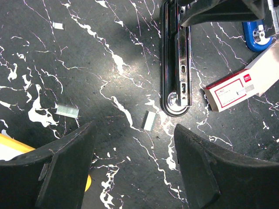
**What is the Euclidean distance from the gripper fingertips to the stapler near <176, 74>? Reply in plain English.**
Measured at the fingertips, my distance to the stapler near <176, 74> is 10.8cm.

